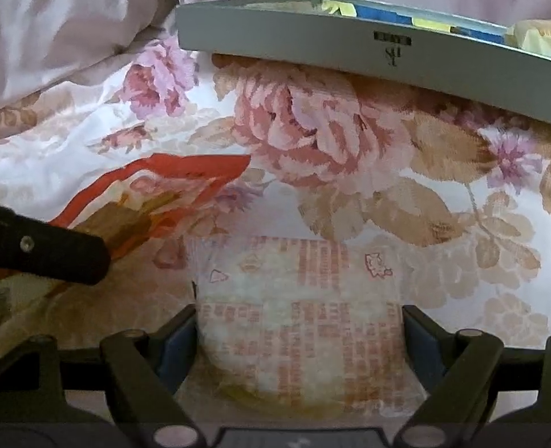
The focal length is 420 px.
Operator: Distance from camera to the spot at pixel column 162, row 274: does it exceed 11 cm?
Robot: Yes
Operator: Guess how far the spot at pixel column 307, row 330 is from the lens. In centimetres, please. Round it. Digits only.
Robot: 12
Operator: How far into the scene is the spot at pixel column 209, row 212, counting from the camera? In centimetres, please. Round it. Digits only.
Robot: 24
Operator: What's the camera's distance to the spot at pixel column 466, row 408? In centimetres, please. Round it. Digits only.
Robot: 6
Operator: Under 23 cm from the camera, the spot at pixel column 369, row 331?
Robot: Yes
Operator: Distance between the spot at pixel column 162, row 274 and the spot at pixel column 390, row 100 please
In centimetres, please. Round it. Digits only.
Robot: 18
